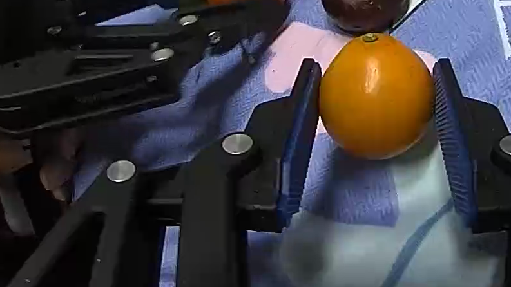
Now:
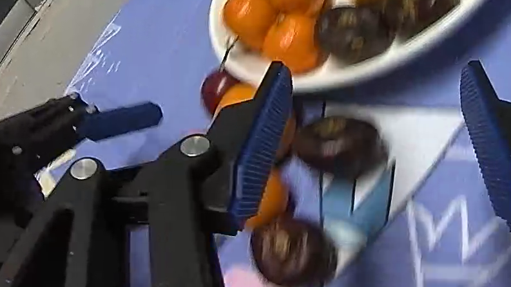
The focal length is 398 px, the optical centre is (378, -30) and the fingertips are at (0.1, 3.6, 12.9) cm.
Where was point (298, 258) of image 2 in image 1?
out of view
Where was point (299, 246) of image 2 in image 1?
out of view
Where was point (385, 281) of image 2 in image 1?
[463, 11]
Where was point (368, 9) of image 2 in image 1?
out of view
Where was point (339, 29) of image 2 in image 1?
out of view
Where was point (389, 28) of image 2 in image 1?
out of view
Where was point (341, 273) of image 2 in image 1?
[413, 10]
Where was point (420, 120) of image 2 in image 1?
out of view
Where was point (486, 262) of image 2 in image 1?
out of view
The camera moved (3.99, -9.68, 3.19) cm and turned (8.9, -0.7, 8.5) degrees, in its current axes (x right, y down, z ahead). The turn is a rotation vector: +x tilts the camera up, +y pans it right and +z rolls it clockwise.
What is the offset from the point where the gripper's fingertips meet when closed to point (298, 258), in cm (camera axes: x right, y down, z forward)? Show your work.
Same point in image 1: out of view, so can't triangulate
Depth by eye ≈ 13.8 cm
Right of the camera ≈ -3.5 cm
Down from the camera ≈ 12.7 cm
From the fingertips = (right, down, depth) - fingertips = (-3.5, 12.7, 13.8) - (0.1, 3.6, 12.9) = (-3.6, 9.1, 0.9) cm
Between the fingers? no
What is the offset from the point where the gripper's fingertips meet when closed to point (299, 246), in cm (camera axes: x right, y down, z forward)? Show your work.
Same point in image 1: out of view, so can't triangulate
Depth by eye ≈ 14.3 cm
Right of the camera ≈ -3.5 cm
Down from the camera ≈ 12.3 cm
From the fingertips = (right, down, depth) - fingertips = (-3.5, 12.3, 14.3) - (0.1, 3.6, 12.9) = (-3.6, 8.7, 1.4) cm
Between the fingers? no
